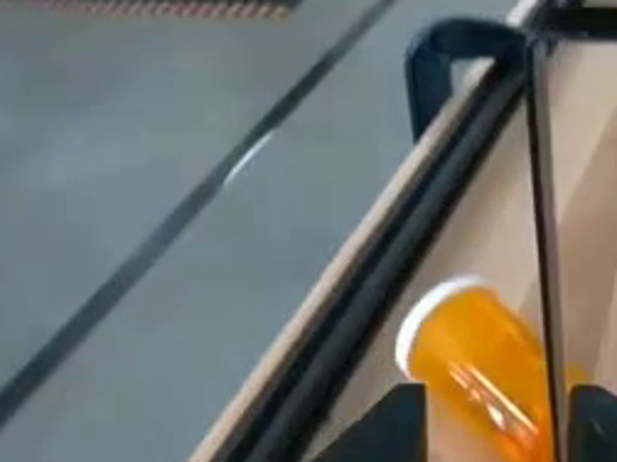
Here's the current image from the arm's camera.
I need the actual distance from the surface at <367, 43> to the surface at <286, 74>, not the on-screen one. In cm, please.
26.4 cm.
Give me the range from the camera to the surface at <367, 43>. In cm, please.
237.4 cm.
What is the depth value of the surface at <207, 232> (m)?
1.815 m.
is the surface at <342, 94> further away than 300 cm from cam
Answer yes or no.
No.
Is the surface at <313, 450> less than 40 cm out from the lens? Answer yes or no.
Yes.
